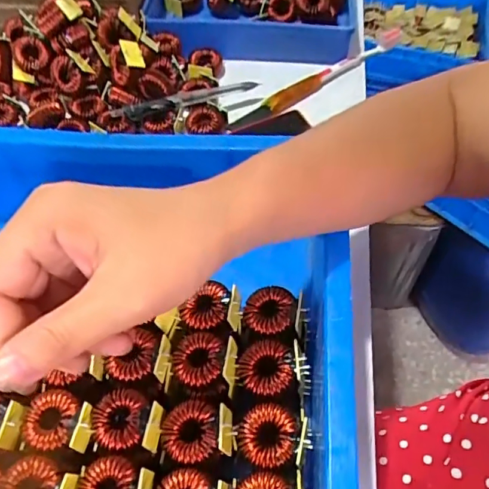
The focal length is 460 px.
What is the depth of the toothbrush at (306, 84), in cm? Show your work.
Opposite edges: (230, 133), (400, 31)
Actual size across the view ≈ 21.4 cm
Size in pixels = √((400 - 230)² + (133 - 31)²) = 198 px
Distance = focal length × actual size / size in pixels = 460 × 21.4 / 198 = 49.7 cm
